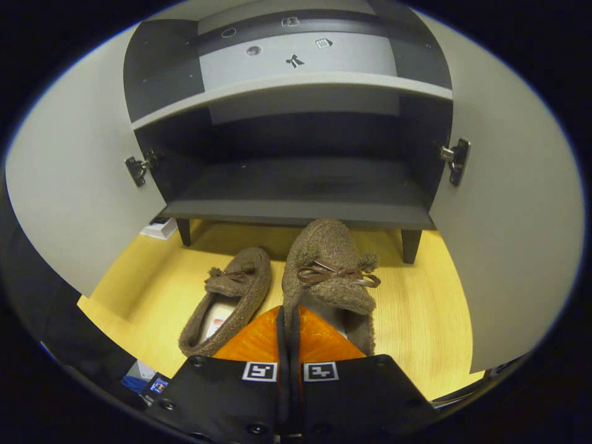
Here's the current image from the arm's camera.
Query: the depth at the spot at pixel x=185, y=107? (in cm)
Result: 17.6 cm
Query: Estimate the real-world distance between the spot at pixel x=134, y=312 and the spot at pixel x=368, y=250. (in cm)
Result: 47.9 cm
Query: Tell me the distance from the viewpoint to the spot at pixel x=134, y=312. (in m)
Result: 0.242 m
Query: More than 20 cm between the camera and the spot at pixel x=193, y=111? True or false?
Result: true
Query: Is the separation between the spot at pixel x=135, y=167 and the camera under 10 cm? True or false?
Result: false
